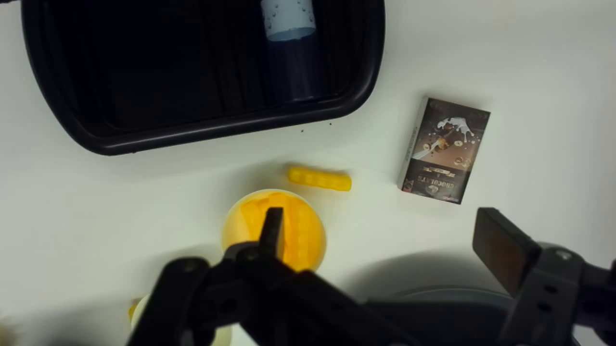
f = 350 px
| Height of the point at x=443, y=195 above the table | 2.0 cm. |
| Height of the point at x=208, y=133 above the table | 2.6 cm. |
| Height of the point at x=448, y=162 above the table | 2.0 cm. |
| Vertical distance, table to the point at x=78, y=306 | 0.0 cm. |
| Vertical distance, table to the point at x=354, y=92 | 2.7 cm. |
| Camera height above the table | 28.9 cm. |
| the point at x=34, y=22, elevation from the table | 2.8 cm. |
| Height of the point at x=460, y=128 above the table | 2.0 cm. |
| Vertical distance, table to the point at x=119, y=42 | 0.0 cm. |
